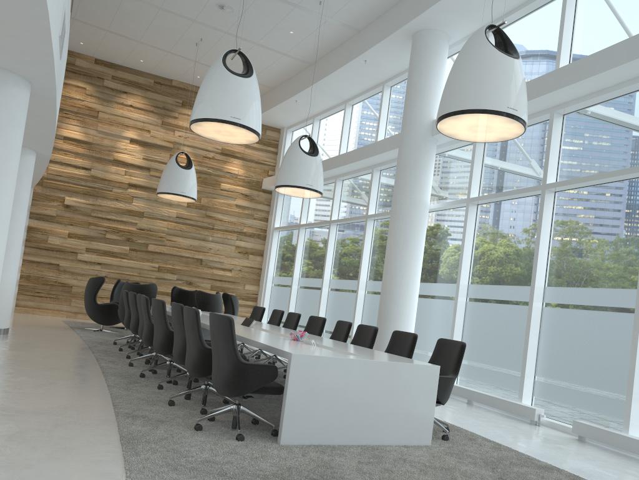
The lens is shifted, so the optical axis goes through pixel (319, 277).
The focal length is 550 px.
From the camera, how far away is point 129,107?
47.9 ft

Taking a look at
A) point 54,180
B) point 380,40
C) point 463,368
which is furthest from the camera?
point 54,180

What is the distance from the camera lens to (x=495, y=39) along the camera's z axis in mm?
5629

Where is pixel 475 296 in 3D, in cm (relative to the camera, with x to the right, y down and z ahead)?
(249, 29, 885)

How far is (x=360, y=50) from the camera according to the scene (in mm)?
10992

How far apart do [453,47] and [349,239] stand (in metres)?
4.61

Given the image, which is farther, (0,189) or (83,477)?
(0,189)

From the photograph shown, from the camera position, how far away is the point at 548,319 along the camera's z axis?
7.46 m

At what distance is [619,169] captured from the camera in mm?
6765

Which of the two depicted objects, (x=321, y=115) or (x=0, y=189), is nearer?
(x=0, y=189)

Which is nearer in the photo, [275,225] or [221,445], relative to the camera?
[221,445]

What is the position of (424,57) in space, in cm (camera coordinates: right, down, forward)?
(183, -383, 961)

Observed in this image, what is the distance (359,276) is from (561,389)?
5.44m

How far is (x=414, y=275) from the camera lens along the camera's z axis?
31.1 ft

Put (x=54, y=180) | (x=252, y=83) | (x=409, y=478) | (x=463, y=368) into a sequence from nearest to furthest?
(x=409, y=478)
(x=252, y=83)
(x=463, y=368)
(x=54, y=180)

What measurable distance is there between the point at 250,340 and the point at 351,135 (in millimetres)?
9103

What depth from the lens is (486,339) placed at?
8.48 metres

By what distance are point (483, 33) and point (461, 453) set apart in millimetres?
3946

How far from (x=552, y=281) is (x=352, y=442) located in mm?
4223

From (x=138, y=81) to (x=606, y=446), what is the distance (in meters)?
13.6

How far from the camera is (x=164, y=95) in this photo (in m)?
15.0

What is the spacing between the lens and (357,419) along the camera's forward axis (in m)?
4.70

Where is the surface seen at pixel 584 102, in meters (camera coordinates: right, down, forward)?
(3.46, -2.29, 7.24)
